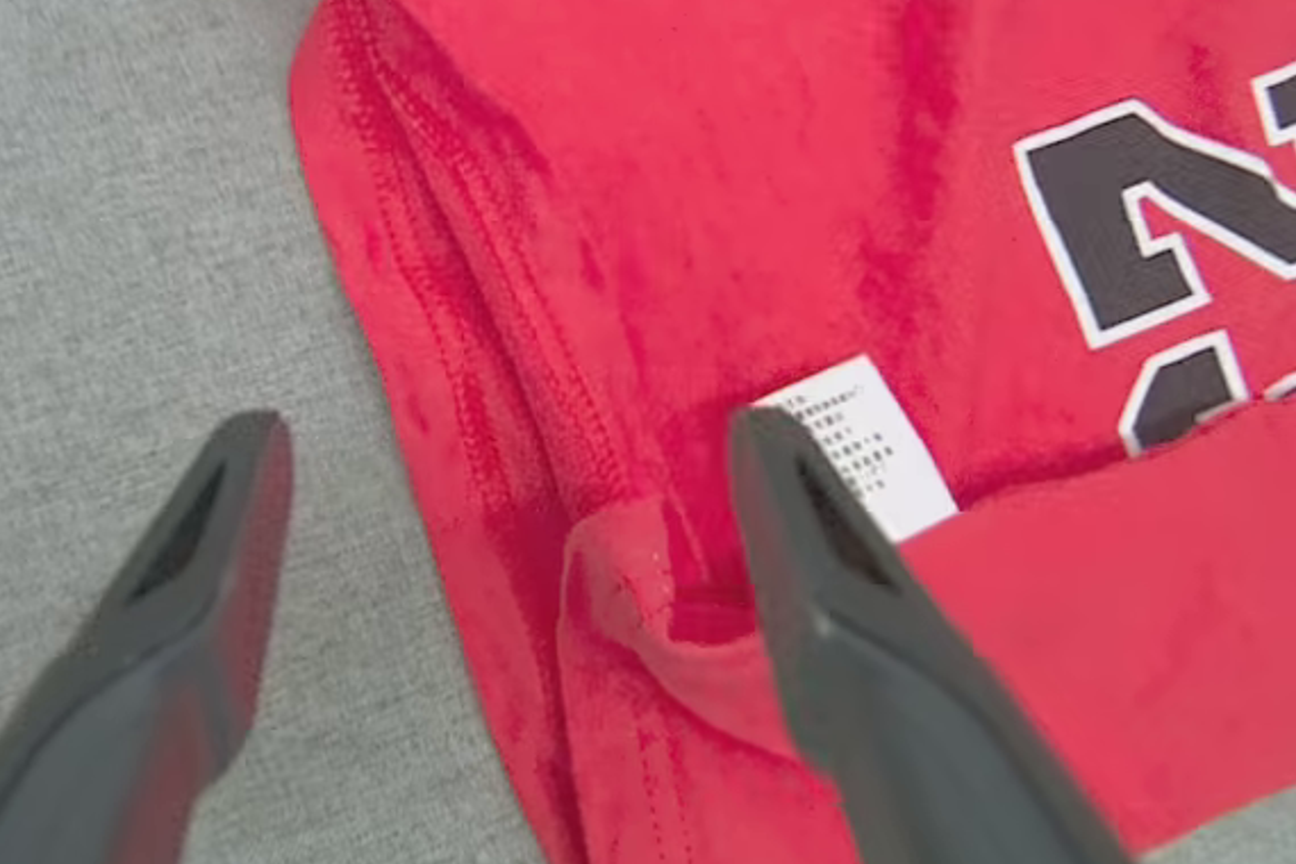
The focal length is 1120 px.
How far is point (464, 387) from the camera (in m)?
0.197
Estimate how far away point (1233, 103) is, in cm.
22.8
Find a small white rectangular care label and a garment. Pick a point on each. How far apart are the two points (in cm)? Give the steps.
Small white rectangular care label: at (844, 405), depth ≈ 19.4 cm
Garment: at (1158, 23), depth ≈ 22.8 cm
Difference in the image plane ≈ 10.6 cm
Depth difference = 22.8 - 19.4 = 3.4 cm
Straight-line distance = √(difference in the image plane² + depth difference²) = √(10.6² + 3.4²) = 11.1 cm
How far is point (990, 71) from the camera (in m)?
0.220
